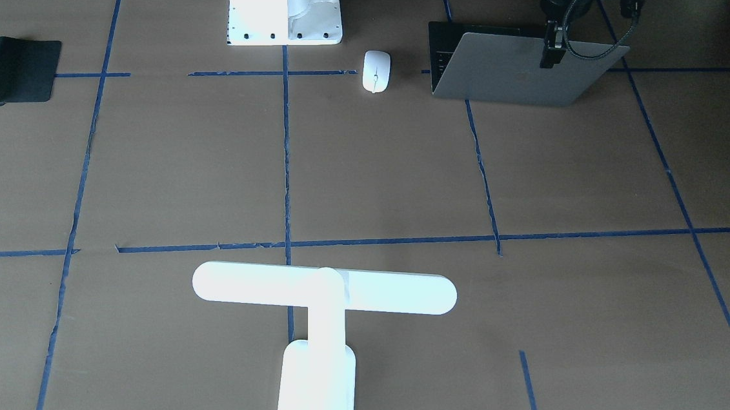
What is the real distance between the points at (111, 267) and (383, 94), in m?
0.648
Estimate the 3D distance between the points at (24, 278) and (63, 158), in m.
0.240
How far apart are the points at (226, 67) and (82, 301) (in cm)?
56.3
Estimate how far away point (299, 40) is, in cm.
101.8
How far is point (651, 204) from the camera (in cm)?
90.2
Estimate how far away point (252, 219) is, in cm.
85.4
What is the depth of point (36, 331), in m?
0.755
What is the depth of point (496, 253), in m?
0.845
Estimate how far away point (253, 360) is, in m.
0.750
